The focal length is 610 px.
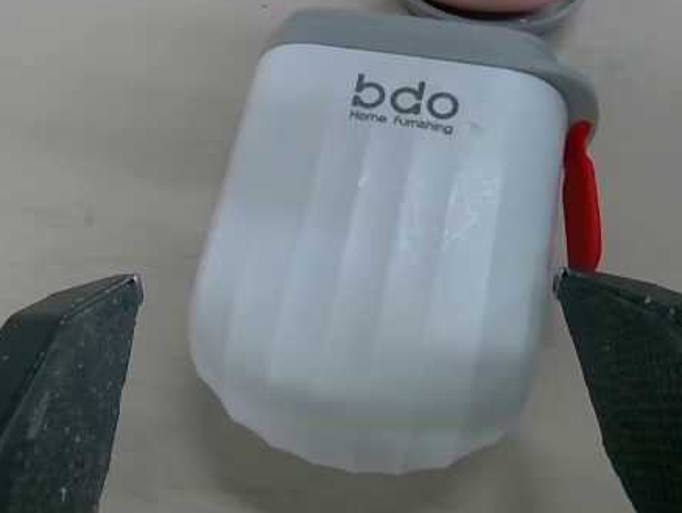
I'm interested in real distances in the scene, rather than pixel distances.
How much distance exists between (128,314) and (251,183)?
1.24 inches

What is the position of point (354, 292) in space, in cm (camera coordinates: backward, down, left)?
(-9.9, 0.6, -0.2)

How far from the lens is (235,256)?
10.6 centimetres

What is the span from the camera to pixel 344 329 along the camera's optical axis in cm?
9.7

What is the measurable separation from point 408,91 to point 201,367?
63 mm

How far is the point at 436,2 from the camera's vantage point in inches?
6.38

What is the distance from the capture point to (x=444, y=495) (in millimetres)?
115

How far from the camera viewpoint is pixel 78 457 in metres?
0.073

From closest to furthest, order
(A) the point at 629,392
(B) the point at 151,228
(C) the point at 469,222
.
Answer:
(A) the point at 629,392 → (C) the point at 469,222 → (B) the point at 151,228

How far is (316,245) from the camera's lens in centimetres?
10.3

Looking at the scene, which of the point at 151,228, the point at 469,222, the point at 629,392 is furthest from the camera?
the point at 151,228

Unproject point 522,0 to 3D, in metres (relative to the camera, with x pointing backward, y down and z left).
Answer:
(-0.151, -0.063, -0.045)

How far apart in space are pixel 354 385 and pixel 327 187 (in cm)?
3.5

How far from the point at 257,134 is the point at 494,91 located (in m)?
0.045

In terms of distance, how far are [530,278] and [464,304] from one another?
0.50 inches

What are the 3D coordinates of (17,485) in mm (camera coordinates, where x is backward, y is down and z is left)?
(-59, 23, 32)

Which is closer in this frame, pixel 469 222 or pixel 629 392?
pixel 629 392

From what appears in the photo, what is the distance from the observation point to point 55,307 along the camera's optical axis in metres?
0.077

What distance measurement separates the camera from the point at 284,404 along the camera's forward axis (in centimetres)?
9.6

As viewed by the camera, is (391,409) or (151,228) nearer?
(391,409)

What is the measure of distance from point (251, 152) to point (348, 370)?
0.045 meters

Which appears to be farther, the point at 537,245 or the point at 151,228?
the point at 151,228

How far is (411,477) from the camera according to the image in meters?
0.116
